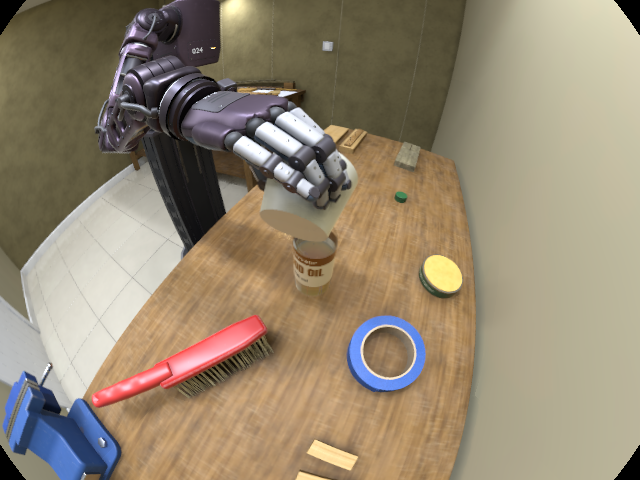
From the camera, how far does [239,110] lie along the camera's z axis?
0.13 meters

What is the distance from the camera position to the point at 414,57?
1.20m

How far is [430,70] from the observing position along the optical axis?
1215 millimetres

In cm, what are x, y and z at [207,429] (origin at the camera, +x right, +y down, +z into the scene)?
(-14.8, 25.0, 20.2)

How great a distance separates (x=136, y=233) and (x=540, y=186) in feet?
7.38

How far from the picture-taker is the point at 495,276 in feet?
1.12

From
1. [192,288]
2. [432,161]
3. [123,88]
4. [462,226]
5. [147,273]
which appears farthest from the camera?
[147,273]

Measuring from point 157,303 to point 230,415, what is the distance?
0.23 meters

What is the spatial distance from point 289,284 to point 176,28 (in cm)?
69.2

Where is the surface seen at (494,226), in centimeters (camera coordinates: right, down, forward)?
(38.2, -3.0, 39.9)

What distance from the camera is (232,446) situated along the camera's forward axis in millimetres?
192

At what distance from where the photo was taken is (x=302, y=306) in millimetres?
349

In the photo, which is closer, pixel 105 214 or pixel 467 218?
pixel 467 218

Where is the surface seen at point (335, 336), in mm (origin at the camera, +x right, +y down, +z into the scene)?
(23, 143, 317)

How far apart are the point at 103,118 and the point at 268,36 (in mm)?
1946

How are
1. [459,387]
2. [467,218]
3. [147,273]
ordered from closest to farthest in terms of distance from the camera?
[459,387]
[467,218]
[147,273]

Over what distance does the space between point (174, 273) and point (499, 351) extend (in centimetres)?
57.3

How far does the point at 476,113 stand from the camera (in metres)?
0.63

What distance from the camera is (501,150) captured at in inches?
16.22

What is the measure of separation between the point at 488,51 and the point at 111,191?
342.1 centimetres

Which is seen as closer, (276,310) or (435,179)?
(276,310)

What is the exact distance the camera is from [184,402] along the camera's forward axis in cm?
22.1

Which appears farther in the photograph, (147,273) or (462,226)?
(147,273)
